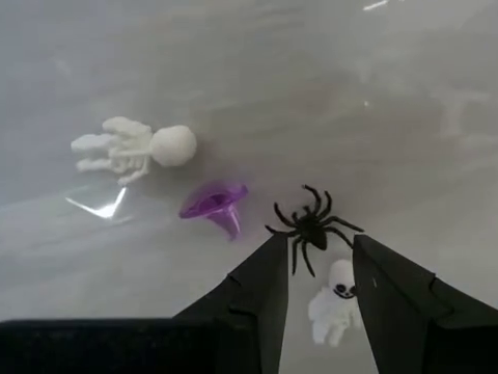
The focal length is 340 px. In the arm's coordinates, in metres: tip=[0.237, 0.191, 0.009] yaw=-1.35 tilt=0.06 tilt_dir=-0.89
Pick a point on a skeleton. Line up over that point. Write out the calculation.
Skeleton: at (133, 148)
Going straight down, the gripper lands at: (317, 229)
Offset right in the image ≈ -0.059 m
Offset up in the image ≈ 0.033 m
Image right, in the arm's axes = (cos(yaw), sin(yaw)) = (cos(-1.35), sin(-1.35)) = (0.219, -0.976)
Image up, in the arm's axes = (-sin(yaw), cos(yaw)) = (0.976, 0.219)
Move = offset right * image right + offset up * image up = -0.059 * (0.219, -0.976) + 0.033 * (0.976, 0.219) = (0.019, 0.065) m
New position = tip + move = (0.237, 0.191) + (0.019, 0.065) = (0.256, 0.256) m
Length of the move = sqrt(0.019^2 + 0.065^2) = 0.068 m
Lined up to begin with (within 0.02 m)? 0.068 >= 0.02, so no
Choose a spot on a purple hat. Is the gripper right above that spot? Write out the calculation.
Purple hat: at (216, 203)
Going straight down, the gripper lands at: (317, 229)
Offset right in the image ≈ -0.035 m
Offset up in the image ≈ 0.012 m
Image right, in the arm's axes = (cos(yaw), sin(yaw)) = (cos(-1.35), sin(-1.35)) = (0.219, -0.976)
Image up, in the arm's axes = (-sin(yaw), cos(yaw)) = (0.976, 0.219)
Move = offset right * image right + offset up * image up = -0.035 * (0.219, -0.976) + 0.012 * (0.976, 0.219) = (0.004, 0.037) m
New position = tip + move = (0.237, 0.191) + (0.004, 0.037) = (0.241, 0.228) m
Length of the move = sqrt(0.004^2 + 0.037^2) = 0.037 m
Lined up (within 0.02 m)? 0.037 >= 0.02, so no
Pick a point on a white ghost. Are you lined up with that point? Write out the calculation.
White ghost: at (333, 305)
Going straight down, the gripper lands at: (317, 229)
Offset right in the image ≈ 0.006 m
Offset up in the image ≈ -0.028 m
Image right, in the arm's axes = (cos(yaw), sin(yaw)) = (cos(-1.35), sin(-1.35)) = (0.219, -0.976)
Image up, in the arm's axes = (-sin(yaw), cos(yaw)) = (0.976, 0.219)
Move = offset right * image right + offset up * image up = 0.006 * (0.219, -0.976) + (-0.028) * (0.976, 0.219) = (-0.026, -0.012) m
New position = tip + move = (0.237, 0.191) + (-0.026, -0.012) = (0.211, 0.179) m
Length of the move = sqrt((-0.026)^2 + (-0.012)^2) = 0.029 m
Lined up (within 0.02 m)? 0.029 >= 0.02, so no
